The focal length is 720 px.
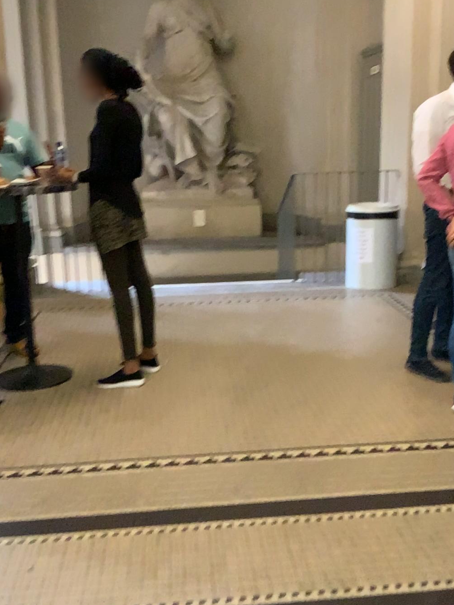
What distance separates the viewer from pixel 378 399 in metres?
3.75

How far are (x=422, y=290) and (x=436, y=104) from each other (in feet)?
3.18

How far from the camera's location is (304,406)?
369 centimetres

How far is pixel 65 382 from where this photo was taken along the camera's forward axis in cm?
415

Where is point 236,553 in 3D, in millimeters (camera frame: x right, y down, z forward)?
(30, 835, 2433)

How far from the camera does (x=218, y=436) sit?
11.0ft

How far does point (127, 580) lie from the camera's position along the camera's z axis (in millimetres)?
2304

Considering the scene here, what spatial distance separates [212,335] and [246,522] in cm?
243

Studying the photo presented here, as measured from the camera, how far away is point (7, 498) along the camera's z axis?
283 centimetres

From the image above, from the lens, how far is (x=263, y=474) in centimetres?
297

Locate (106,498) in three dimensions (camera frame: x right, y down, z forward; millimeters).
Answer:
(-461, 751, 2806)

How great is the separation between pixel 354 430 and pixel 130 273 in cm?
147

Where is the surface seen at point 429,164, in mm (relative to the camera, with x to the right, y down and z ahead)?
(963, -652, 3400)

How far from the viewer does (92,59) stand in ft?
12.2

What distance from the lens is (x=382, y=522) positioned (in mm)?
2589
